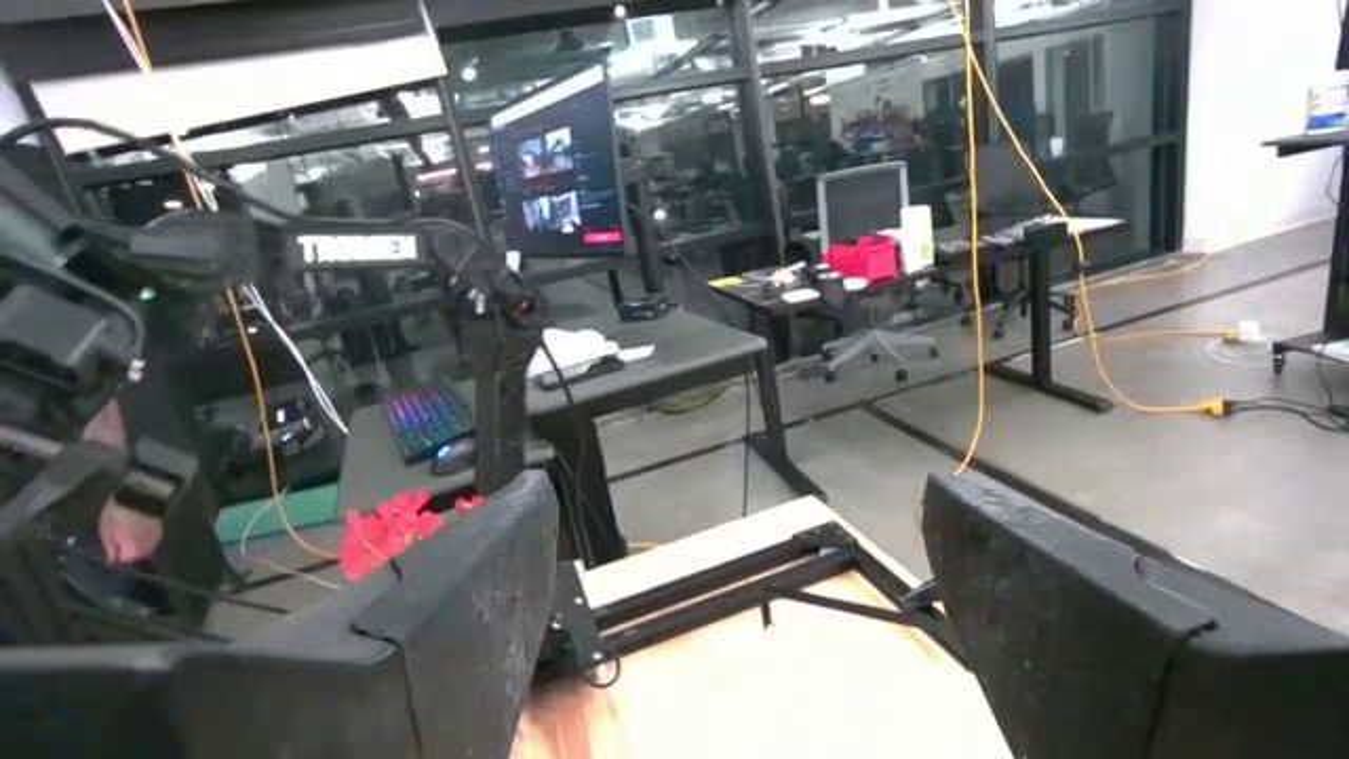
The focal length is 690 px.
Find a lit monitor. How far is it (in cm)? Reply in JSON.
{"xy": [553, 163], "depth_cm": 129.9}
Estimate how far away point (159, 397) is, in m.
2.826
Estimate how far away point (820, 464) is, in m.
2.896
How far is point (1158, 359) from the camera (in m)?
3.209
